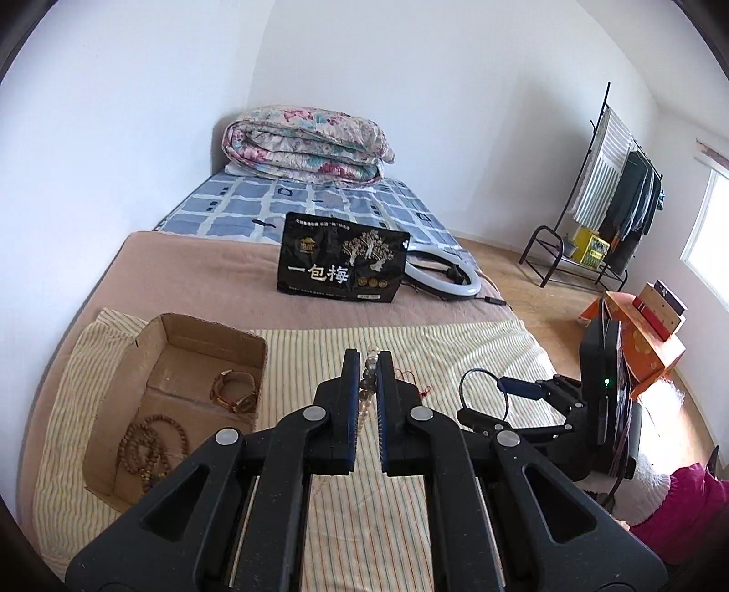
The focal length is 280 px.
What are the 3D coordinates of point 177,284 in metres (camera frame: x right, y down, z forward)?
(-0.348, -0.005, 0.437)

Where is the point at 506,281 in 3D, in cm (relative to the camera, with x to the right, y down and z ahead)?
(89.6, -3.9, 163.8)

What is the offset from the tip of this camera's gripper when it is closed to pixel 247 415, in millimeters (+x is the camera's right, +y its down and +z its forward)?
(-144, 122, 164)

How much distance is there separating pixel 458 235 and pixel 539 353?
1.59m

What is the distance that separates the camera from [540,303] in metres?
1.53

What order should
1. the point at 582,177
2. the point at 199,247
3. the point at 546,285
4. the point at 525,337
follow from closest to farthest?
1. the point at 199,247
2. the point at 525,337
3. the point at 582,177
4. the point at 546,285

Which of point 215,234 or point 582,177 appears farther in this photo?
point 582,177

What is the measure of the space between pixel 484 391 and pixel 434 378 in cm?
9.7

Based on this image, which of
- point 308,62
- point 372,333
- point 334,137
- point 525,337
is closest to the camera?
point 372,333

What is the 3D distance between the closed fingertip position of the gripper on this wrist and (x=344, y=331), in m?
0.34

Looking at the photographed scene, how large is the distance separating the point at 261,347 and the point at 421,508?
0.933 feet

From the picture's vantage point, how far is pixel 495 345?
0.54 meters

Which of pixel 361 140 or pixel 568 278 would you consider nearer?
pixel 361 140

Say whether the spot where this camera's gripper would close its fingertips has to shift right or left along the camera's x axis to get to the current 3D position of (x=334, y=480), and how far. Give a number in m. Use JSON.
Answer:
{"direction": "left", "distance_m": 0.036}

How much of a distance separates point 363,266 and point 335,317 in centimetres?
10.8

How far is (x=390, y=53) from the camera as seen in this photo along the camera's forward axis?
1.18 meters

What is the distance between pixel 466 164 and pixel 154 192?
5.780 feet

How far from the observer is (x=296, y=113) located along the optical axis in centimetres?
96.5

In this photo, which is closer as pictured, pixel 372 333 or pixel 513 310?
pixel 372 333

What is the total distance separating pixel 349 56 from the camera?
3.820 feet

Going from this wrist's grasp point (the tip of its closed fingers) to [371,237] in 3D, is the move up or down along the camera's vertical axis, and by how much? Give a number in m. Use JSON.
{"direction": "up", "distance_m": 0.126}

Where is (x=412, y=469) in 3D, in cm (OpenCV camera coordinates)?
(1.3, 5.3, 6.8)

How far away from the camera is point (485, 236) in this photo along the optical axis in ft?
6.72

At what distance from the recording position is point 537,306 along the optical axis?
148.9 centimetres

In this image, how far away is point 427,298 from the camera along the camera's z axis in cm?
62.3

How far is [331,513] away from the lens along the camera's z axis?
23.1 cm

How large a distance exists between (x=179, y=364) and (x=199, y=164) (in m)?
0.87
